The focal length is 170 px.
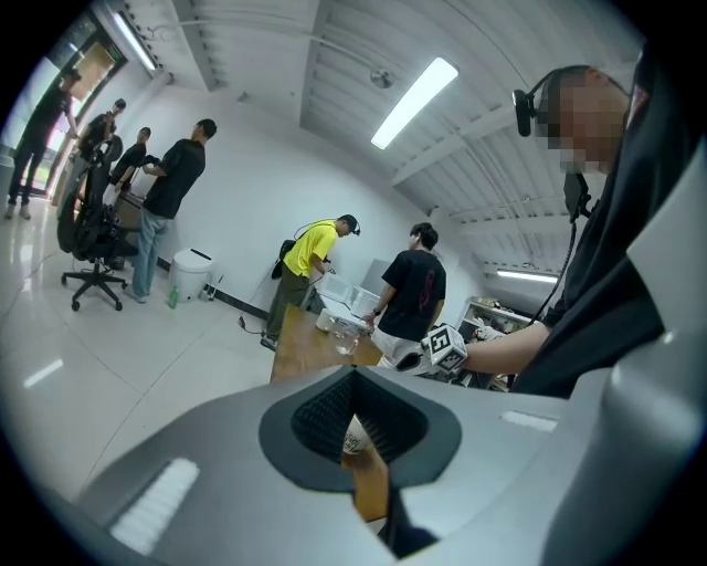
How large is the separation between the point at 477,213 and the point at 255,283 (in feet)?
11.674

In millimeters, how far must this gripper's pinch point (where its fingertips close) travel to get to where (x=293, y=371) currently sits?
406

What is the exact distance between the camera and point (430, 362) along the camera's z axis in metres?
0.359

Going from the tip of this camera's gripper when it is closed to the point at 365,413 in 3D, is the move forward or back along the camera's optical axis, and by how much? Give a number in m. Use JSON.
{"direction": "back", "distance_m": 0.024}

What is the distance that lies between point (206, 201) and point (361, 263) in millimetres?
2396

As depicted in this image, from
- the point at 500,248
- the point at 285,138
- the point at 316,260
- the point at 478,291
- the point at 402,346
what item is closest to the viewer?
the point at 402,346

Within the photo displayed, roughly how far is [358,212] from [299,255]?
3.982 feet

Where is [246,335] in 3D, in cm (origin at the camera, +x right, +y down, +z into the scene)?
(-119.5, 62.2, 166.1)

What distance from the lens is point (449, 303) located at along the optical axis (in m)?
3.111

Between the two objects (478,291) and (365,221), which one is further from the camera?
(478,291)

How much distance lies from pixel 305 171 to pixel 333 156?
49.4 centimetres

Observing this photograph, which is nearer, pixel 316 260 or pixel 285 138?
pixel 316 260

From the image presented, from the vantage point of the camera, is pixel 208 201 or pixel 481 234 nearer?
pixel 208 201

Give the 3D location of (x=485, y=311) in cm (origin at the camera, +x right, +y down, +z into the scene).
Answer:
(288.6, 66.0, 302.4)

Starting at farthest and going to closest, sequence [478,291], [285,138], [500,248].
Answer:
[478,291] → [500,248] → [285,138]

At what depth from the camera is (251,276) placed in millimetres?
2042

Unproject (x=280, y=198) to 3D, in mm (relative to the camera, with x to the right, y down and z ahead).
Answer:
(-970, -1109, 2009)

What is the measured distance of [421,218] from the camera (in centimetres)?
272.5

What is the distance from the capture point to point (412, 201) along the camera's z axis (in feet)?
8.633

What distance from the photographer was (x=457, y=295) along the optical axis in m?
3.191

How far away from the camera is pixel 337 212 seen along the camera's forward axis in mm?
2267

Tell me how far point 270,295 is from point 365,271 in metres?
1.408

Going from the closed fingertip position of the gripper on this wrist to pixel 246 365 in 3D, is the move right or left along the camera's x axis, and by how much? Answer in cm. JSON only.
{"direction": "left", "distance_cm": 95.0}

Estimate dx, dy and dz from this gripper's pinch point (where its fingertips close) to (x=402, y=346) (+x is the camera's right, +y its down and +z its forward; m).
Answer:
(0.378, 0.452, 1.091)

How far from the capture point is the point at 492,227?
7.048ft

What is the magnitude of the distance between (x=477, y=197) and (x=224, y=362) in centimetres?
356.7

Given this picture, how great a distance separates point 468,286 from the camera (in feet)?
10.832
